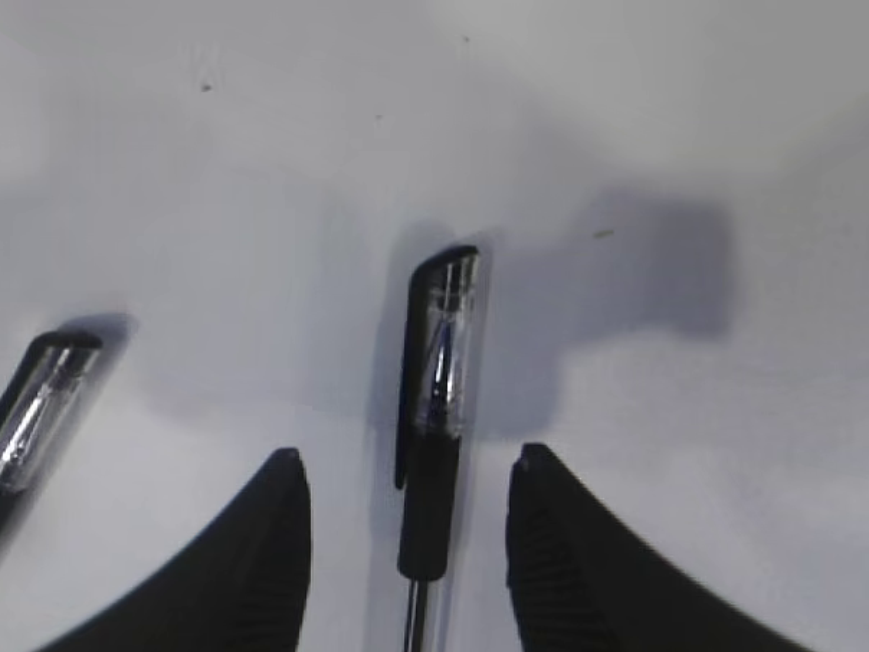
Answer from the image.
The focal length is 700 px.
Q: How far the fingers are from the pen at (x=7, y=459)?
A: Roughly 0.084 metres
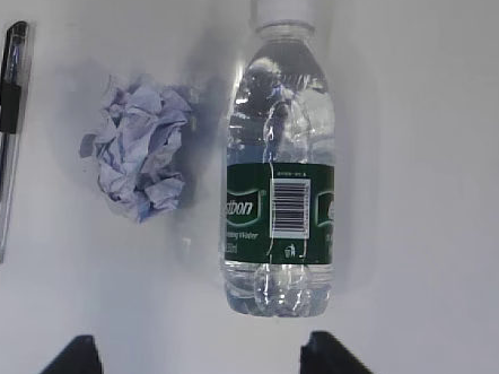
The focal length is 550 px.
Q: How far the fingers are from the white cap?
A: Roughly 0.238 metres
